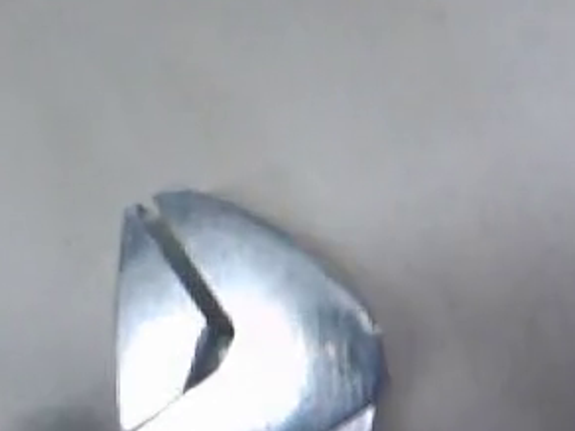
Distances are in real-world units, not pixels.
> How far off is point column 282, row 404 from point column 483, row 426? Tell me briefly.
Somewhere around 1.1 inches.
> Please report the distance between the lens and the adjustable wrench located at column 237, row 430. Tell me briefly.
4.6 inches, roughly.
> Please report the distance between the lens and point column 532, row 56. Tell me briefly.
Estimated at 5.1 inches.
